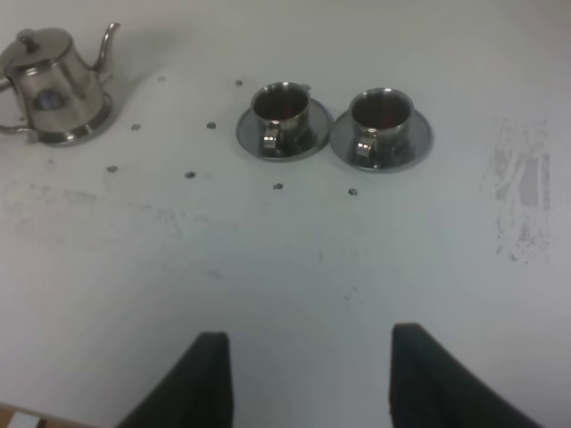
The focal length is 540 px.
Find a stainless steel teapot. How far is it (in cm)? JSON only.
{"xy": [64, 102], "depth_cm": 53.6}
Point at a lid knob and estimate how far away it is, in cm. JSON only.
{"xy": [24, 36], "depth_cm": 51.4}
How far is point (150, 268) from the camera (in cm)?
45.3
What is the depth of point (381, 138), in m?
0.48
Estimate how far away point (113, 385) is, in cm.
39.0
